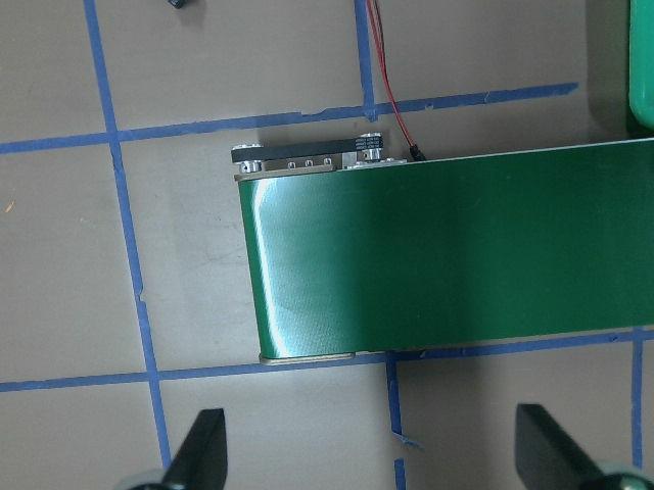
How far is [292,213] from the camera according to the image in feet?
1.24

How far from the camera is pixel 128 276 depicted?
464 mm

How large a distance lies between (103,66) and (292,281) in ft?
0.86

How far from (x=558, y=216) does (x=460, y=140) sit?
4.43 inches

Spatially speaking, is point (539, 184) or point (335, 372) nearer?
point (539, 184)

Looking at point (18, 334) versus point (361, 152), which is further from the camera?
point (18, 334)

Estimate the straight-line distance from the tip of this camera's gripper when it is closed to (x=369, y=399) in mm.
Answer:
334

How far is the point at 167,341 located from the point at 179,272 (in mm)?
73

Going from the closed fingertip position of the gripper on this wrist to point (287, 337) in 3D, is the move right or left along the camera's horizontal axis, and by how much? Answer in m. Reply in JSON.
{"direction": "left", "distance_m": 0.048}

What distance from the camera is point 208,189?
0.45 metres

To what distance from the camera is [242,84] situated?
0.43 m

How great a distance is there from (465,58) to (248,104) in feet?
0.65

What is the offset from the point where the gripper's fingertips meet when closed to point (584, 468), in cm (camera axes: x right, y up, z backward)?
(4.7, 0.6, 5.0)

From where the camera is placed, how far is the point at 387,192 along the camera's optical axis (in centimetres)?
37.3

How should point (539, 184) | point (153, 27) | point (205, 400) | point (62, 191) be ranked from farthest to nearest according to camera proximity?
1. point (205, 400)
2. point (62, 191)
3. point (153, 27)
4. point (539, 184)

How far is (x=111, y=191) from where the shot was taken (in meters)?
0.45

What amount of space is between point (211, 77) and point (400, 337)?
0.936 feet

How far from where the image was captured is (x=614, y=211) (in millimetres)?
373

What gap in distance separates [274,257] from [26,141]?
0.888 feet

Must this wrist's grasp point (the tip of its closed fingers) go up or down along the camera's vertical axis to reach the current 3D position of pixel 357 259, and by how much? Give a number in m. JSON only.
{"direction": "up", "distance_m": 0.047}

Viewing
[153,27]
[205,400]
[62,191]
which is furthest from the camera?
[205,400]

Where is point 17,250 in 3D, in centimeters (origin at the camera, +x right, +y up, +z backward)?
(-30.6, -0.4, -46.3)

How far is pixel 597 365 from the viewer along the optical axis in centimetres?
46.5

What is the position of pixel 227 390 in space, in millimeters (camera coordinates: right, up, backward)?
(-104, -146, -482)

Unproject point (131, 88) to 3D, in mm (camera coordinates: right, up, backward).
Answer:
(-181, 145, -433)

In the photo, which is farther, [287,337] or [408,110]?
[408,110]

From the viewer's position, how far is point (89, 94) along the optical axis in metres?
0.43
